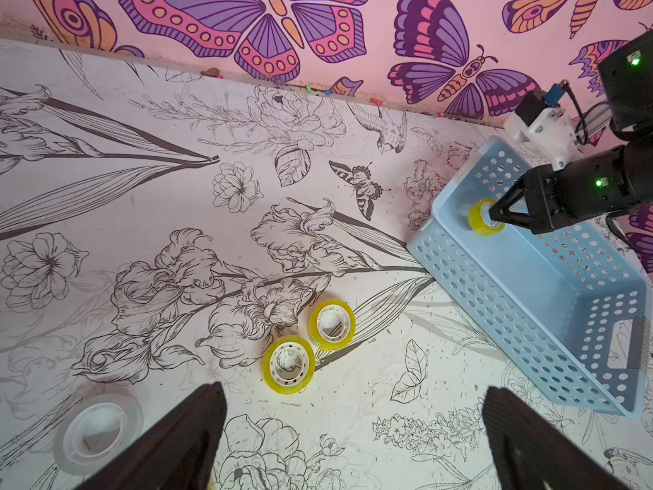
Please find the distance between the blue basket near (547, 290) and the gripper's fingertips. About 17.4 inches straight-line.
how much further does the gripper need to advance to be level with the small yellow tape roll near (331, 322) I'd say 6.7 inches.
You're trying to reach the small yellow tape roll near (331, 322). Move left or right? Left, as far as I can tell.
